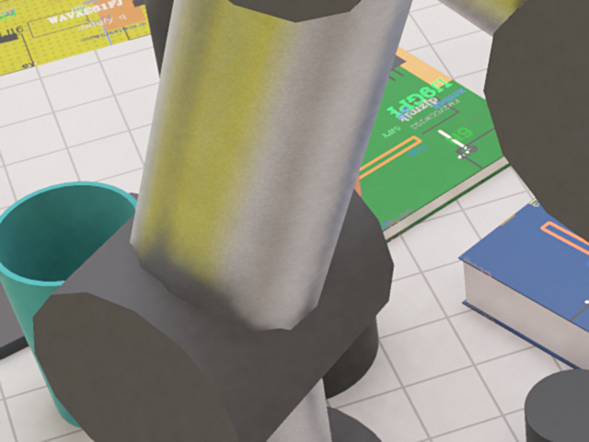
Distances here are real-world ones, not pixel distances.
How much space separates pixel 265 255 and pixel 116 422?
129mm

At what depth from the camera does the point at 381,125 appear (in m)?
1.195

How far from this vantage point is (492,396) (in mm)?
1032

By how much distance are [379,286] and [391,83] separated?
369 mm

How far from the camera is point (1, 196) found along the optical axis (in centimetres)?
120.3

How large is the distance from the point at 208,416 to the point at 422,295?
0.303 meters

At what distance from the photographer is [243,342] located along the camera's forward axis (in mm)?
810

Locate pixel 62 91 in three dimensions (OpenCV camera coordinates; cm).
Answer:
(-14.7, -8.2, 127.7)

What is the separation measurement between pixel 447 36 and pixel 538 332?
28.5cm

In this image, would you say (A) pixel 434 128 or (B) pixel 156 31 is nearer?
(B) pixel 156 31

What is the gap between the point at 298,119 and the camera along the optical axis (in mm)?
712

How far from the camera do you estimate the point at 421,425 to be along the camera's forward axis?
1022 mm

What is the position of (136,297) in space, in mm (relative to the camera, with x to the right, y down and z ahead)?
(-63, 30, 803)

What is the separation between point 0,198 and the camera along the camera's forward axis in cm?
120.2

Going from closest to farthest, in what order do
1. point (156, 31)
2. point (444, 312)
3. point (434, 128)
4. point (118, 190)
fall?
point (156, 31)
point (118, 190)
point (444, 312)
point (434, 128)

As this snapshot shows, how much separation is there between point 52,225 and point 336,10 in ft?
1.428

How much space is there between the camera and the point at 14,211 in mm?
1014

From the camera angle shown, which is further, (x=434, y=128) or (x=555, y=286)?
(x=434, y=128)

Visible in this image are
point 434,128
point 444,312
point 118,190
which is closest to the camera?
point 118,190

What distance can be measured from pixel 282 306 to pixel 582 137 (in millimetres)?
219

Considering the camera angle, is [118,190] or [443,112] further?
[443,112]

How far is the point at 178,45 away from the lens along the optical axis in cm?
72.2

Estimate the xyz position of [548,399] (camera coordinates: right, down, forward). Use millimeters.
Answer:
(124, 87, 987)
